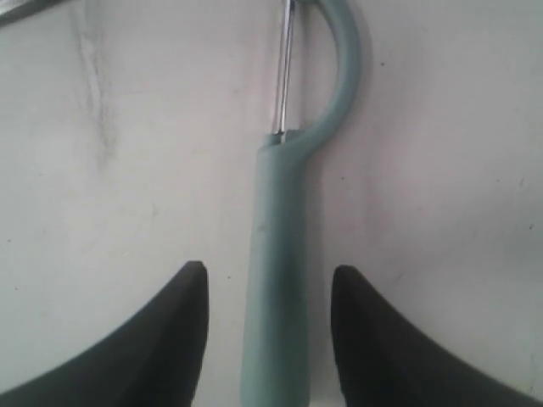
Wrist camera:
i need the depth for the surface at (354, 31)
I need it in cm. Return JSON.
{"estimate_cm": 14.7}
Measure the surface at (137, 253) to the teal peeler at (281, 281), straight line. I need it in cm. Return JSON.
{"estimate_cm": 5.7}
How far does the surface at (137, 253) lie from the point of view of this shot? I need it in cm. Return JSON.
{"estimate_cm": 15.7}
